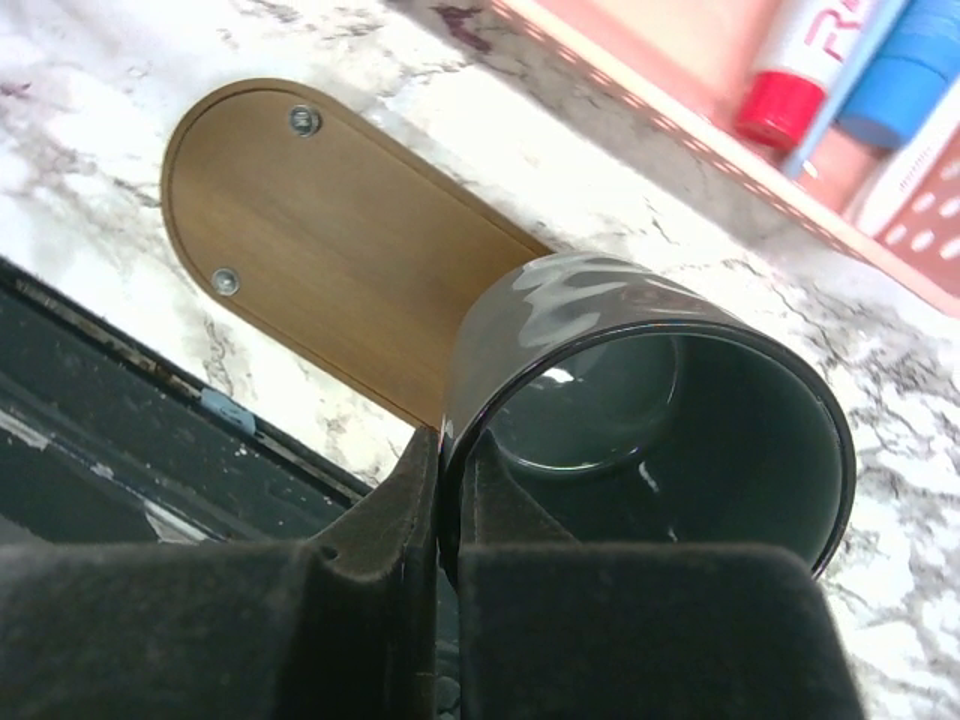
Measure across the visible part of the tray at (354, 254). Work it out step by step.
Real size ≈ 9.9 cm
Edges: (269, 334), (394, 141)
Size in the image = √((394 - 269)² + (334 - 141)²) = 230 px
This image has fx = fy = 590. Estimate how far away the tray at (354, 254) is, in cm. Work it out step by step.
Distance from the camera = focal length × real size / size in the image = 590 × 9.9 / 230 = 25.4 cm
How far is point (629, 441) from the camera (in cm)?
20.0
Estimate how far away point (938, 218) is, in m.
0.219
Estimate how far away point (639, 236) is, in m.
0.264
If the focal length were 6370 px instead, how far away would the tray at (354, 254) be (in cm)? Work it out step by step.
Distance from the camera = focal length × real size / size in the image = 6370 × 9.9 / 230 = 274.2 cm
